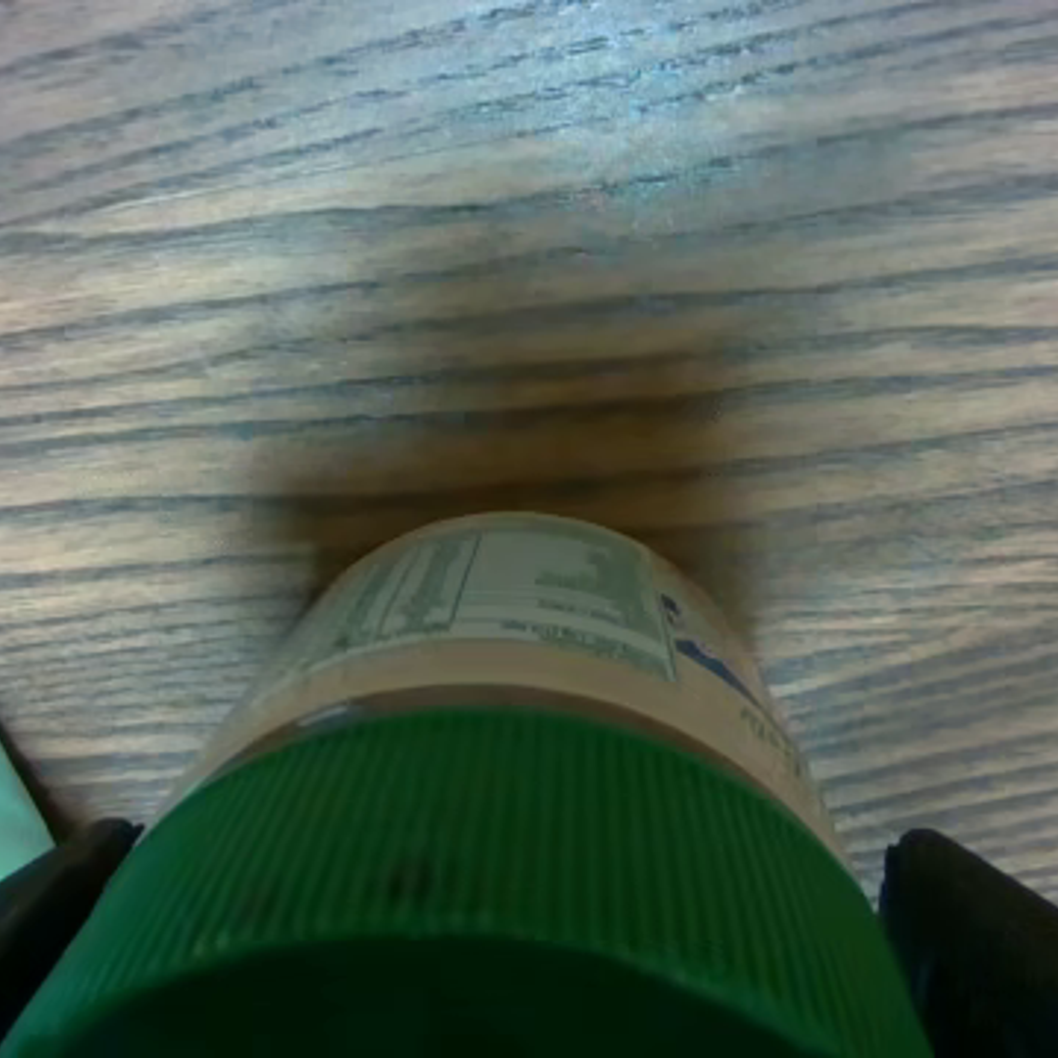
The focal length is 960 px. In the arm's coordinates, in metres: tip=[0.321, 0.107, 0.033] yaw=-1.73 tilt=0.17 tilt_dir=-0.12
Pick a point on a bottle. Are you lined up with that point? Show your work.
Bottle: at (509, 630)
Where the gripper would land: (529, 699)
Error right in the image ≈ -0.001 m
Error up in the image ≈ 0.026 m
Image right, in the arm's axes = (cos(yaw), sin(yaw)) = (cos(-1.73), sin(-1.73)) = (-0.159, -0.987)
Image up, in the arm's axes = (-sin(yaw), cos(yaw)) = (0.987, -0.159)
Move = error right × image right + error up × image up = -0.001 × (-0.159, -0.987) + 0.026 × (0.987, -0.159) = (0.026, -0.003) m
New position = tip + move = (0.321, 0.107) + (0.026, -0.003) = (0.347, 0.104) m
Length of the move = √(0.026² + (-0.003)²) = 0.026 m
Lined up (within 0.02 m)? 0.026 ≥ 0.02, so no
